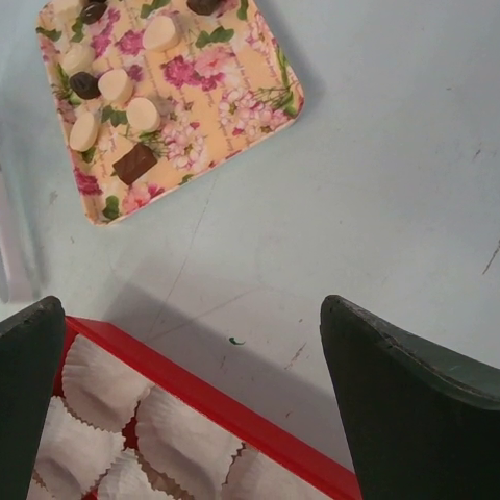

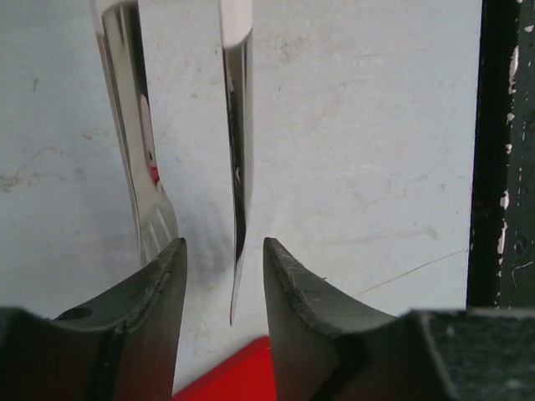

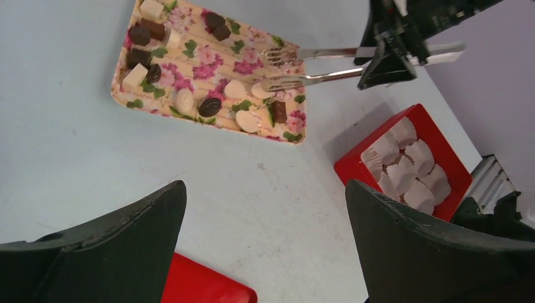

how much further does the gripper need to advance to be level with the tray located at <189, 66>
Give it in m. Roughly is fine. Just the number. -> 0.29
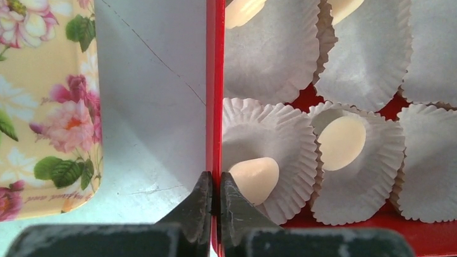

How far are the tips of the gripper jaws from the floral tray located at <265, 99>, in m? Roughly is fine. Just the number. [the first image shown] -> 0.27
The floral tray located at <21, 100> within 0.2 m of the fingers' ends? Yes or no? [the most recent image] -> yes
